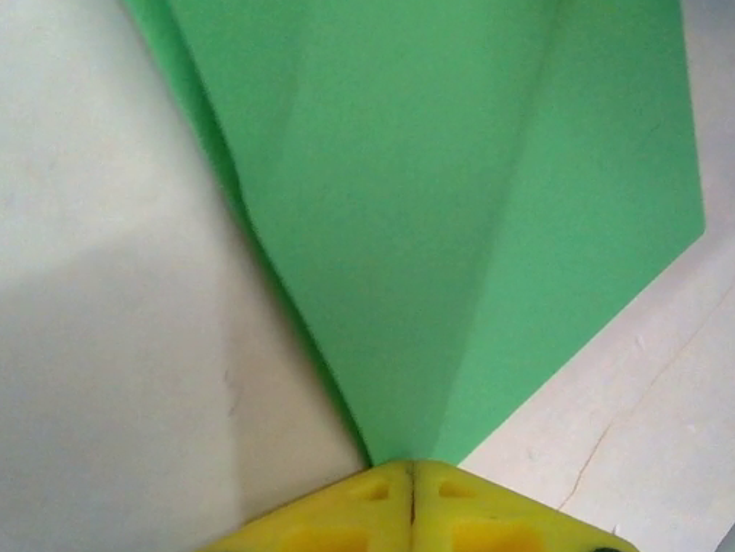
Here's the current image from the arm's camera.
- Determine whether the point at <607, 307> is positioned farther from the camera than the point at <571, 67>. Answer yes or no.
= yes
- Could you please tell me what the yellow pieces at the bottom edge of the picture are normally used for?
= They look like gripper fingers, which are normally used for grasping and holding objects.
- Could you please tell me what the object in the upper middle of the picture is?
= It is a piece of green paper that appears to be folded.
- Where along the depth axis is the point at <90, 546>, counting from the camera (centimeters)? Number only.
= 6.9
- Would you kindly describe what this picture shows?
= A folded green sheet lies over a pale surface with a thin crack-like line, with the tips of two yellow gripper fingers meeting at its lower end.
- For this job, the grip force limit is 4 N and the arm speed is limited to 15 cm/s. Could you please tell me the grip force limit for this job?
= 4 N
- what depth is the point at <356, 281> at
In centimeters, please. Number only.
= 8.1
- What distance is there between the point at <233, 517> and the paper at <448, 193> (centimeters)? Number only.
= 5.5
